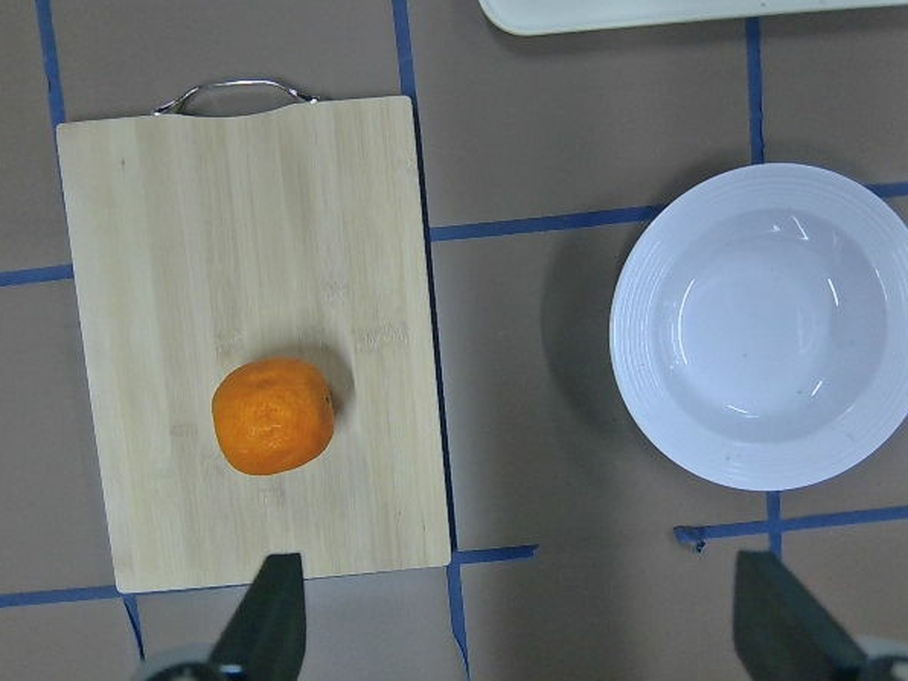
I need the offset from my fingertips to the round plate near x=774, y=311 along my own left/right, up/down and forward/back axes. Use millimeters. Leave out the unit. Positive means right and down and forward. Answer: 215, -25, 350
Give the horizontal offset in the image from the fingertips to the orange. Use millimeters. Leave out the unit. Positive means right. Answer: -127
How far in the gripper's pointing direction does the orange lie beyond the fingertips? Use millimeters. Leave out the unit. Answer: 273
